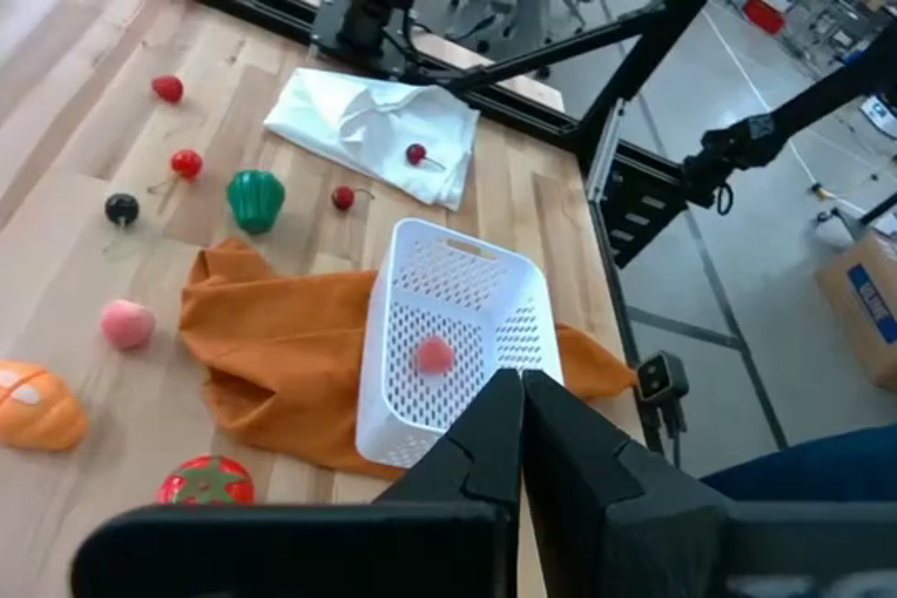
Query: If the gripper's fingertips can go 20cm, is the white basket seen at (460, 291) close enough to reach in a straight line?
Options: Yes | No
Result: No
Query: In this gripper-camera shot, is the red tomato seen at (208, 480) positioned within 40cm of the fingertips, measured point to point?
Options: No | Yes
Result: Yes
